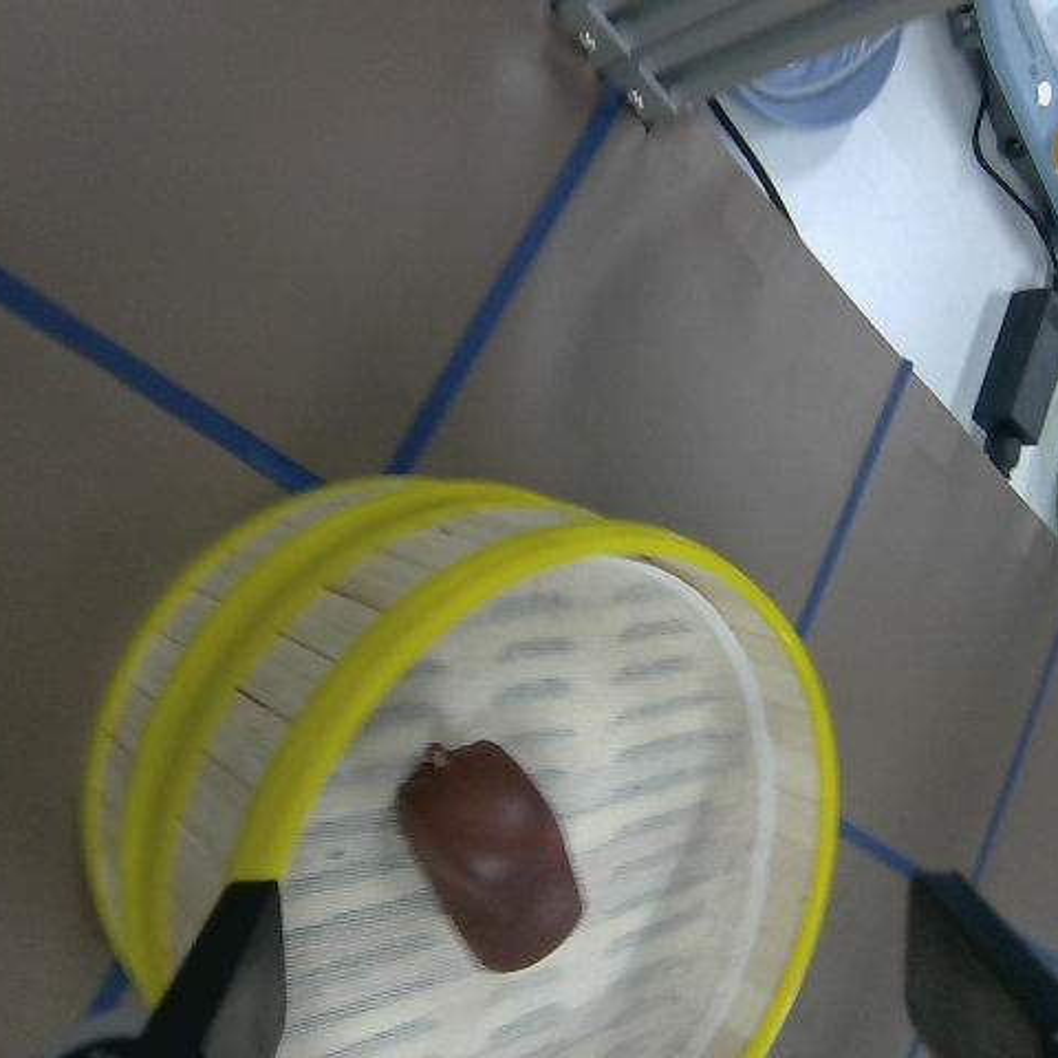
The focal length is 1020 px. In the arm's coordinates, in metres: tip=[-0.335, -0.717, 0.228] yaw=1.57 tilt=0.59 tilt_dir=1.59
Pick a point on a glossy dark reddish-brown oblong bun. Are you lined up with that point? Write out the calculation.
Glossy dark reddish-brown oblong bun: at (481, 827)
Spot straight below the gripper: (333, 747)
Offset right in the picture ≈ 0.048 m
Offset up in the picture ≈ -0.034 m
Picture right, in the arm's axes = (cos(yaw), sin(yaw)) = (cos(1.57), sin(1.57)) = (0.001, 1.000)
Picture up, in the arm's axes = (-sin(yaw), cos(yaw)) = (-1.000, 0.001)
Move = offset right · picture right + offset up · picture up = 0.048 · (0.001, 1.000) + (-0.034) · (-1.000, 0.001) = (0.034, 0.048) m
Goal = tip + move = (-0.335, -0.717) + (0.034, 0.048) = (-0.301, -0.669) m
Distance to move = √(0.034² + 0.048²) = 0.059 m
Lined up (within 0.02 m)? 0.059 ≥ 0.02, so no
